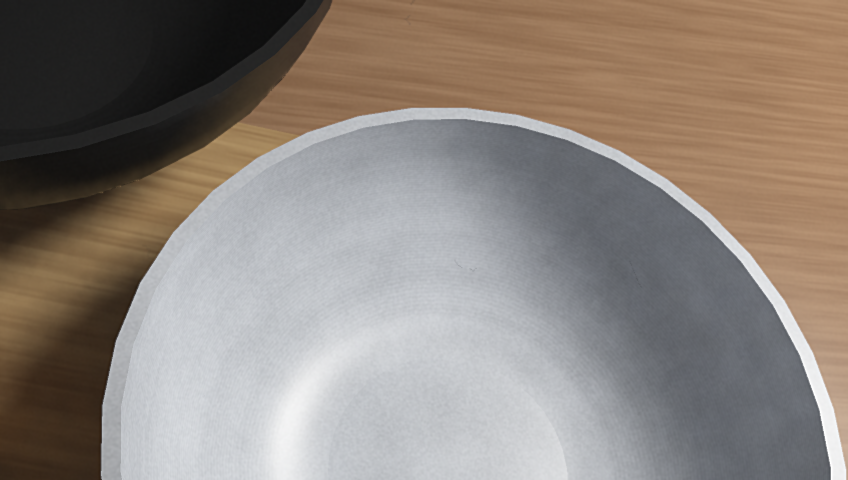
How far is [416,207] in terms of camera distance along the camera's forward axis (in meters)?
0.214

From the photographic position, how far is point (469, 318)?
22.1 centimetres

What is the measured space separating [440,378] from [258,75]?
0.079m

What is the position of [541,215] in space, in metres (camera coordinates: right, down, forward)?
(0.027, -0.006, 0.216)

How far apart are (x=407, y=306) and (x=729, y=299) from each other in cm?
7.1

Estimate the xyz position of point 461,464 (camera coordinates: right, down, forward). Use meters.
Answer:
(0.008, 0.049, 0.204)

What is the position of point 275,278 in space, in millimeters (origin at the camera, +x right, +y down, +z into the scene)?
(-32, 8, 202)

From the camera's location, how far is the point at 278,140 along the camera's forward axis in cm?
24.2

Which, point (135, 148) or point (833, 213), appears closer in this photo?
point (135, 148)

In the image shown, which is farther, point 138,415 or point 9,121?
point 9,121

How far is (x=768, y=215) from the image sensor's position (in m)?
0.259

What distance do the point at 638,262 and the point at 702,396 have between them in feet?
0.106

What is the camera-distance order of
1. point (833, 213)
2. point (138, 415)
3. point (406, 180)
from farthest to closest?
point (833, 213) → point (406, 180) → point (138, 415)

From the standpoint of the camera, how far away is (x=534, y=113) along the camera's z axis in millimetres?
262

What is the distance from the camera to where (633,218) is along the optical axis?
20.9cm

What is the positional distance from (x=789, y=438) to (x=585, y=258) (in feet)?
0.191

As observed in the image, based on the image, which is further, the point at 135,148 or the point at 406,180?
the point at 406,180

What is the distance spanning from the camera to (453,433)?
0.207 metres

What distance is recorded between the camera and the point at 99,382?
202 millimetres

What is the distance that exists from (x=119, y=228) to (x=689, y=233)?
0.130 meters

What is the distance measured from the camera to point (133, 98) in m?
0.235

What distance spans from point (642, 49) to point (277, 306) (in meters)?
0.145

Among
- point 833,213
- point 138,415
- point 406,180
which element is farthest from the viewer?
point 833,213
